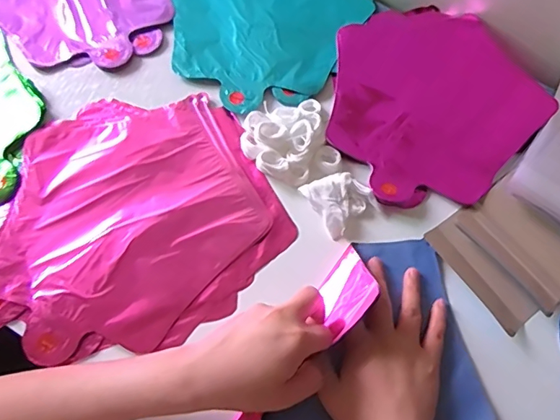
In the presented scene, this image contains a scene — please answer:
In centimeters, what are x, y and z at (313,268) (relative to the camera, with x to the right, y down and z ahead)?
(3.1, 5.4, 43.5)

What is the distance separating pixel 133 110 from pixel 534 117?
424mm

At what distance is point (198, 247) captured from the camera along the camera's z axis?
1.442ft

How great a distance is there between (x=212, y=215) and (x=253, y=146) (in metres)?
0.082

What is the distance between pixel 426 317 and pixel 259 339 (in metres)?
0.161

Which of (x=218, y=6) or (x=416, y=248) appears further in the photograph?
(x=218, y=6)

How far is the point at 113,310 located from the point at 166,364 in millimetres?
106

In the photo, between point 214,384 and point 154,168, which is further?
point 154,168

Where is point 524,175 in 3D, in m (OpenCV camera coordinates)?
(0.234, -0.033, 0.441)

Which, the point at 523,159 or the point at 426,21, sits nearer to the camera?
the point at 523,159

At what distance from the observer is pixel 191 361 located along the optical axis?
0.330 metres

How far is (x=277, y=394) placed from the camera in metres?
0.333

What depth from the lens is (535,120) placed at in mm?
490

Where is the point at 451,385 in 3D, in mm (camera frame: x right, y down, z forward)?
(143, 147, 388)

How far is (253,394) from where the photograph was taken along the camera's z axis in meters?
0.326

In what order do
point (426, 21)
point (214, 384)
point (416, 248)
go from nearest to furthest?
point (214, 384), point (416, 248), point (426, 21)

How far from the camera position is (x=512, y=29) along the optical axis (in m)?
0.619

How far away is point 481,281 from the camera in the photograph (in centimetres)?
42.6

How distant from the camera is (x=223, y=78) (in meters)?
0.510

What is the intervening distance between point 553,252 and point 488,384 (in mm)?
144

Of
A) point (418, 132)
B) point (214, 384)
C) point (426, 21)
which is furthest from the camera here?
point (426, 21)

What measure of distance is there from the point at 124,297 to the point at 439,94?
1.227 feet

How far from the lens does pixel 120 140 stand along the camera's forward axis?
48.3 centimetres
